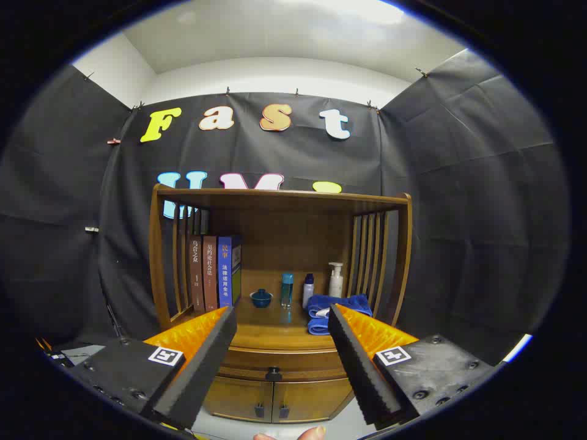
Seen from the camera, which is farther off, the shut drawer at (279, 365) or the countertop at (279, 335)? countertop
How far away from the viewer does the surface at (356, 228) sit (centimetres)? 70.0
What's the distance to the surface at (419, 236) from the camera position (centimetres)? 89.1
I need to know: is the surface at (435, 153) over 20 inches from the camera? Yes.
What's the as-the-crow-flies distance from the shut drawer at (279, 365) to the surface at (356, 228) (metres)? 0.562
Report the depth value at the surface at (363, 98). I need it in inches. 55.9
